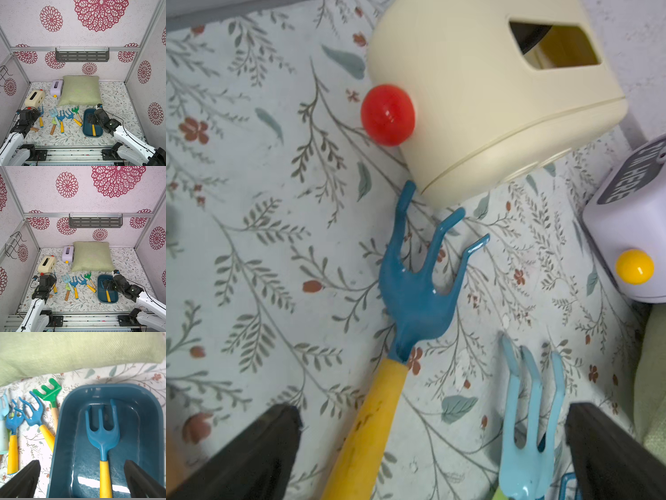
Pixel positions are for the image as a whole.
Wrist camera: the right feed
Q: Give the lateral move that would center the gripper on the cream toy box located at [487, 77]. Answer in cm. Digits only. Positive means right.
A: 2.3
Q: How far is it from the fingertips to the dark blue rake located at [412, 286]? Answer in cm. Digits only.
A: 9.8
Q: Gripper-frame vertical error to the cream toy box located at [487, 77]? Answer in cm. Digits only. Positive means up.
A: 9.3
